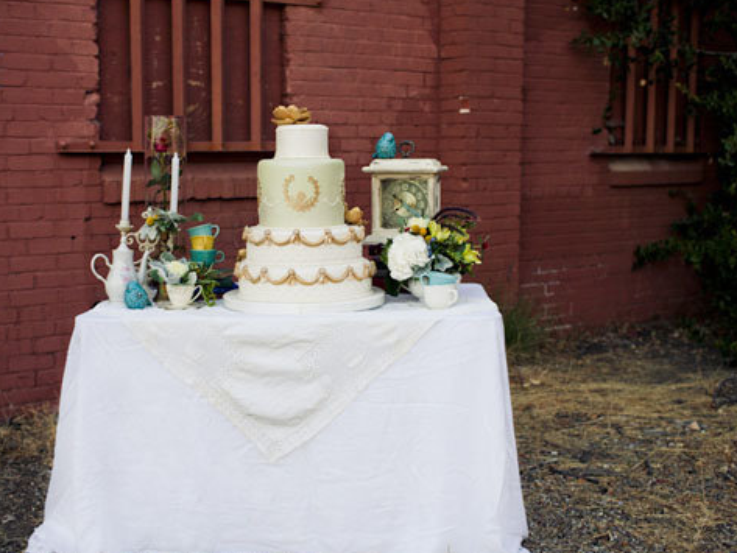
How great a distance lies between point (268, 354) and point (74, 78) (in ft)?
7.98

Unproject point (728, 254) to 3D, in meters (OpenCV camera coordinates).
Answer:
(2.68, -0.16, 6.73)

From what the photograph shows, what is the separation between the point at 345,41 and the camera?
5703 mm

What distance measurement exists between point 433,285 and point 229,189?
2.30 metres

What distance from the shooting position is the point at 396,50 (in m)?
5.96

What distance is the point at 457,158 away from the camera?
6178 mm

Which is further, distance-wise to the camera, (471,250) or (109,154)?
(109,154)

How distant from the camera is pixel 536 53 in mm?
6749

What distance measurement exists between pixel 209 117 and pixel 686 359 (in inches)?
157

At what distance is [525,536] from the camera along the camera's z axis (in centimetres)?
350

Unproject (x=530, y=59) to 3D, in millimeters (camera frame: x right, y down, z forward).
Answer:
(1206, -1613, 6709)

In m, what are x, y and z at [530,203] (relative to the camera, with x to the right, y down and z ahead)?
(1.23, -0.56, 6.87)

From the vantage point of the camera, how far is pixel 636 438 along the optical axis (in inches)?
195

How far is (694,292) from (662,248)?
927mm

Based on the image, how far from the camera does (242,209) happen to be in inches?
214

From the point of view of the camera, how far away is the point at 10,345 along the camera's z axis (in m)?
4.83

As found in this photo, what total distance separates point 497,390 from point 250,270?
3.32ft

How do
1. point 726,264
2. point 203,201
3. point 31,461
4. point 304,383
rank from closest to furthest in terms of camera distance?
point 304,383
point 31,461
point 203,201
point 726,264

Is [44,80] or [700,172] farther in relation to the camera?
[700,172]

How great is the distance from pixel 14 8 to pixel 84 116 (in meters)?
0.64

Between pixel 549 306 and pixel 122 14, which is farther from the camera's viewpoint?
pixel 549 306

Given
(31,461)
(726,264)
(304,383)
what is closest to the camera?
(304,383)

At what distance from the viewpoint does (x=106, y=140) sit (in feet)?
16.3
